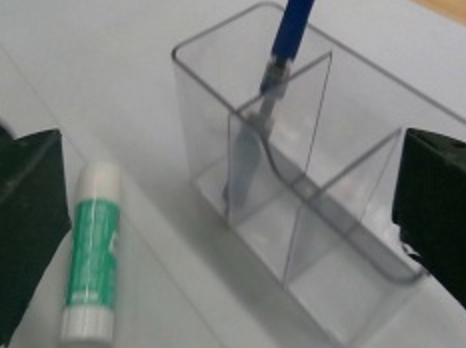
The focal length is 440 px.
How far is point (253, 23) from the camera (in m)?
0.21
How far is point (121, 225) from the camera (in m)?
0.25
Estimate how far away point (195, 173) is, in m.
0.25
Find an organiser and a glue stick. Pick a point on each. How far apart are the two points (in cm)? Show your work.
Organiser: pixel (281, 195), depth: about 16.8 cm
Glue stick: pixel (91, 295), depth: about 20.2 cm
Gap across the image: about 9.6 cm
Depth gap = 20.2 - 16.8 = 3.4 cm
Total distance = sqrt(gap across the image^2 + depth gap^2) = sqrt(9.6^2 + 3.4^2) = 10.2 cm
